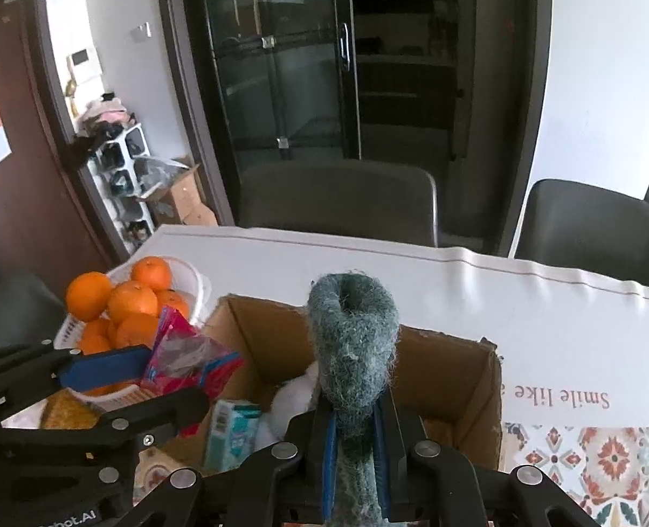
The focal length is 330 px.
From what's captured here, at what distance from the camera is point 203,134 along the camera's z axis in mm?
1530

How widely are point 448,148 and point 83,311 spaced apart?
156.0 centimetres

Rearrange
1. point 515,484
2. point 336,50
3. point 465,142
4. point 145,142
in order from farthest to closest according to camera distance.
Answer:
point 145,142 > point 465,142 > point 336,50 > point 515,484

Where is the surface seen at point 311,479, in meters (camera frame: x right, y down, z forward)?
(-0.004, 0.052, 0.068)

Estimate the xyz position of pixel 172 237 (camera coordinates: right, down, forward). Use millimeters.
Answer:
(-331, -63, 672)

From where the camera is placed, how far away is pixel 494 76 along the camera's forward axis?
3.652ft

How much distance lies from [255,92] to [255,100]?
4.1cm

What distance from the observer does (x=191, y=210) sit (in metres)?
1.69

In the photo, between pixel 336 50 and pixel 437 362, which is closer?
pixel 437 362

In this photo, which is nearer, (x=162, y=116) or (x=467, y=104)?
(x=467, y=104)

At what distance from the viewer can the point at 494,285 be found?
0.46 meters

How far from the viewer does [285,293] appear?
498mm

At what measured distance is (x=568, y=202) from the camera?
48.7 centimetres

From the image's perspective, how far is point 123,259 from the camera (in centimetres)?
183.8

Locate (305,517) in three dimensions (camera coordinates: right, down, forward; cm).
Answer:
(-0.6, 6.0, 6.2)

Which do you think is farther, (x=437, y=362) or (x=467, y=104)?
(x=467, y=104)

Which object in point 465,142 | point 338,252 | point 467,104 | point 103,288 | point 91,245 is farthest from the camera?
point 91,245

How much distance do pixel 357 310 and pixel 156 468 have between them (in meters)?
0.36

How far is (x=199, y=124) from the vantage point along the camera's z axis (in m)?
1.48

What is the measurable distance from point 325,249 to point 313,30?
3.577 feet

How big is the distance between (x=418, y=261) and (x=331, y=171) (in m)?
0.21

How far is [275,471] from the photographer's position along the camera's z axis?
0.221ft

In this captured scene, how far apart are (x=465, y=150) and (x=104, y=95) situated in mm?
1943
